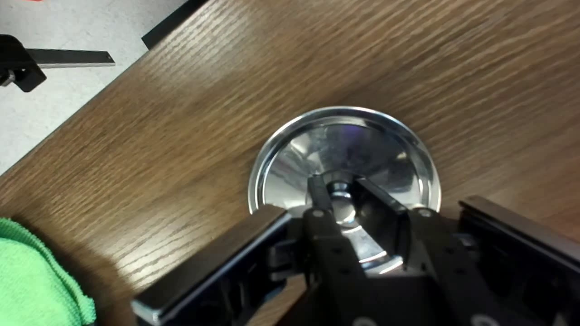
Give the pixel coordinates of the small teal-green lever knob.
I'd need a view that shows the small teal-green lever knob, and this one doesn't.
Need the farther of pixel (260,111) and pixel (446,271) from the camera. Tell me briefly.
That would be pixel (260,111).
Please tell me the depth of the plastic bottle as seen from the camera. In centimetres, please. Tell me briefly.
No plastic bottle in view, so I can't say.
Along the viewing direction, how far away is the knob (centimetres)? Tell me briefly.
It's roughly 17.0 centimetres from the lens.
